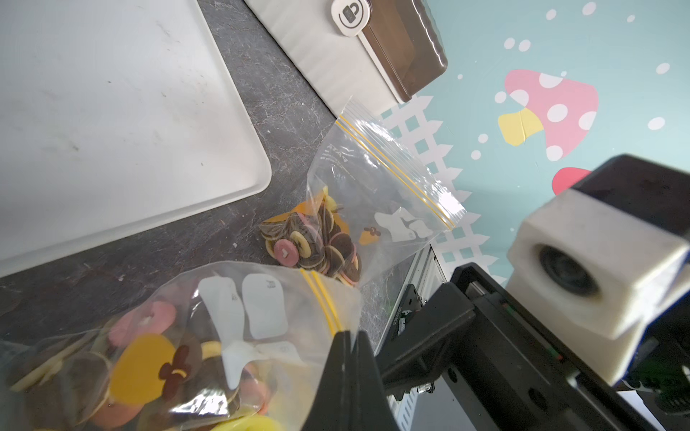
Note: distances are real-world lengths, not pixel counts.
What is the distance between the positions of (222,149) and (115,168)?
0.095 m

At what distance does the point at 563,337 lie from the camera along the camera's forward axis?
113 mm

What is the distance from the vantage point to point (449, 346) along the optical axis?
0.467 ft

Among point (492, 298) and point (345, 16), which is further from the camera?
point (345, 16)

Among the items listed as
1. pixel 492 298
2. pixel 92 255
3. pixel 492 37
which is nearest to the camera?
pixel 492 298

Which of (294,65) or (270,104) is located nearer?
(270,104)

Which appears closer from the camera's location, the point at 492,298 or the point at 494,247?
the point at 492,298

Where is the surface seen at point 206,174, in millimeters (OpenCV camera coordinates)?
(-142, -32, 243)

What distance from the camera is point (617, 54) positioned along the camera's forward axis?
1.395 feet

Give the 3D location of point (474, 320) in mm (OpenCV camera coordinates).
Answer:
(71, 58, 135)

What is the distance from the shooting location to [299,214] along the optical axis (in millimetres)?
265

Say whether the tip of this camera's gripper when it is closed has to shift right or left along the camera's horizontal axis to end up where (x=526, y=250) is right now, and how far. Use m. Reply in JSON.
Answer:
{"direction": "right", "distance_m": 0.064}

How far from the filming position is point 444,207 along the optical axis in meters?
0.265

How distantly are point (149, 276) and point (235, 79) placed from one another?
24.2 centimetres

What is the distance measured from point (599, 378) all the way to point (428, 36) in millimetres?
405

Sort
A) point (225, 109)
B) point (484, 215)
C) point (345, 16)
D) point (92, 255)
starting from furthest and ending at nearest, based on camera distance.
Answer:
point (484, 215) > point (345, 16) > point (225, 109) > point (92, 255)

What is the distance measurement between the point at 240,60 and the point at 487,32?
1.601ft

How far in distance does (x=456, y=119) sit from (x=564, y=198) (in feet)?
1.826

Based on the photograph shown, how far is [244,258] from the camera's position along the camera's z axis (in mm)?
249

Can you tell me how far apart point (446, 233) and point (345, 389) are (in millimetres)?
659

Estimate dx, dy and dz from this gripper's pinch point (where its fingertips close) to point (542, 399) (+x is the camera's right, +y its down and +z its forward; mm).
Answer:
(90, 33, 17)

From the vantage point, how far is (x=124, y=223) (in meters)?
0.181

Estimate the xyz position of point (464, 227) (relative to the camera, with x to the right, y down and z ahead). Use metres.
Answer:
(0.308, 0.046, 0.641)

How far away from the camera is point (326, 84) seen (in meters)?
0.435

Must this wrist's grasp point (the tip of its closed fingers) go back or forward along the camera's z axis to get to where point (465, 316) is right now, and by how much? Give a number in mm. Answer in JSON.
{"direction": "forward", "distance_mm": 36}

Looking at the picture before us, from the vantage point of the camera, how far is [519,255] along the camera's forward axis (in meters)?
0.091

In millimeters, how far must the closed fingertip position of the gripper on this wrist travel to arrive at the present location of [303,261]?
175
